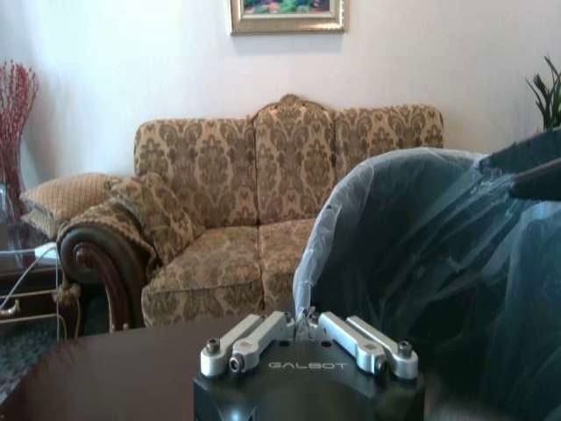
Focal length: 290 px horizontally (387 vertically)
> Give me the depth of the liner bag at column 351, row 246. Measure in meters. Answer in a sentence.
I'd say 0.25m.
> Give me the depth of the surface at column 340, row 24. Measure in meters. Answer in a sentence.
I'd say 2.06m.
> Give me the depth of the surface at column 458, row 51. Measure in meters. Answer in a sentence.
I'd say 2.20m.
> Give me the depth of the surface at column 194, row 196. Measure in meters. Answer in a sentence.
I'd say 1.80m.
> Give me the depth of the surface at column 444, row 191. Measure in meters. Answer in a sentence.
I'd say 0.26m.
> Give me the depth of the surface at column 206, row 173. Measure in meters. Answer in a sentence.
I'd say 1.81m.
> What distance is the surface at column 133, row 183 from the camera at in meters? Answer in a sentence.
The surface at column 133, row 183 sits about 1.40m away.
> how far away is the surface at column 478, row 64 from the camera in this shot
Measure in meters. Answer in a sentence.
I'd say 2.23m.
